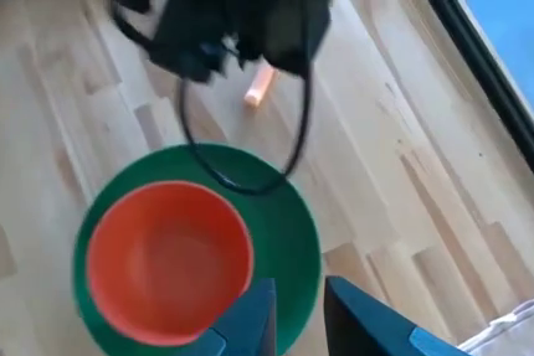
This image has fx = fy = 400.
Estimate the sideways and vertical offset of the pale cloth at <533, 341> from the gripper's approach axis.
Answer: right 27.7 cm, down 21.4 cm
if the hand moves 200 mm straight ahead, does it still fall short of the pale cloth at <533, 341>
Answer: yes
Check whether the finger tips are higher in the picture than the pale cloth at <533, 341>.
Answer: yes
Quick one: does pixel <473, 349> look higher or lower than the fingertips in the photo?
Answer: lower
